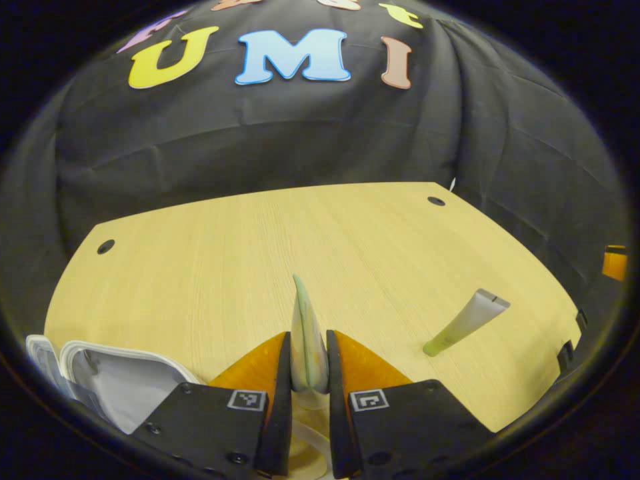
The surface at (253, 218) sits 48 cm from the camera.
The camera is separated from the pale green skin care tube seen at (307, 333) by 11 cm.
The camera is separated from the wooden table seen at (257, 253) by 38 cm.
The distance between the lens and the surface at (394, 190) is 64 cm.
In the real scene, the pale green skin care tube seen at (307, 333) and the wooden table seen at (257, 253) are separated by 29 cm, point to point.
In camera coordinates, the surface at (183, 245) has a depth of 38 cm.
